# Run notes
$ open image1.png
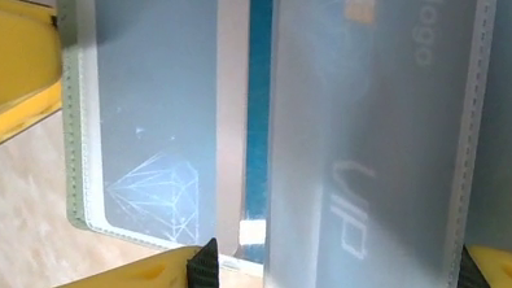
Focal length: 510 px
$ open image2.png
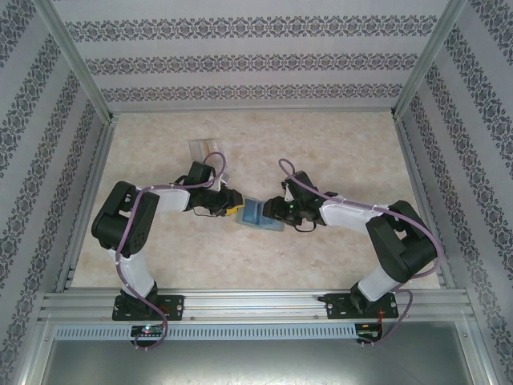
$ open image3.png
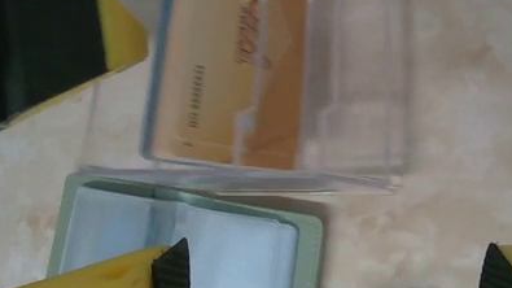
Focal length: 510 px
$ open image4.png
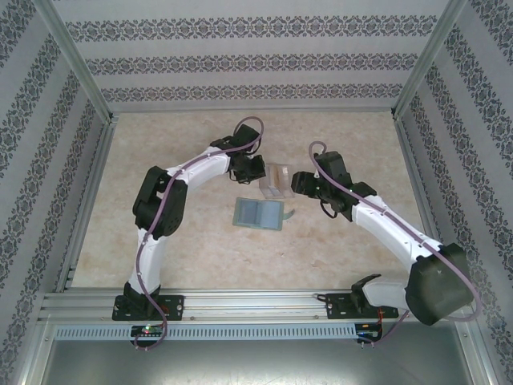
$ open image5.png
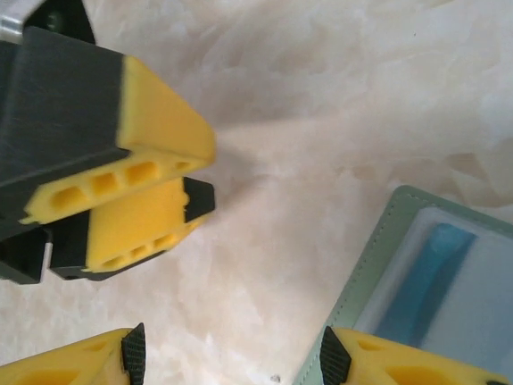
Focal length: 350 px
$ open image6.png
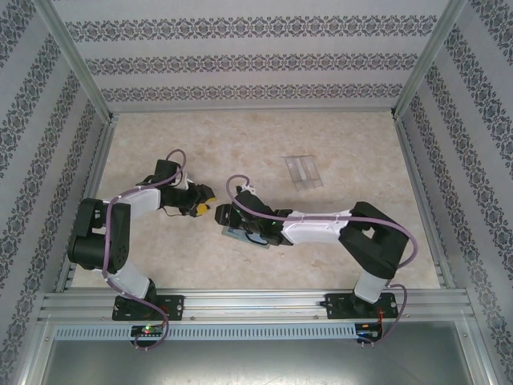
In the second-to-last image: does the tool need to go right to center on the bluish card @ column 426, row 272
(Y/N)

Y

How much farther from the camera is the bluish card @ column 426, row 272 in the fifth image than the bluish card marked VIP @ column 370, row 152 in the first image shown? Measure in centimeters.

2.9 cm

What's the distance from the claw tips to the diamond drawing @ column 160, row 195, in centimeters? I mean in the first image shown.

7.2 cm

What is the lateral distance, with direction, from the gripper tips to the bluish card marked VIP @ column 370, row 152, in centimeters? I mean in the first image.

0.7 cm to the right

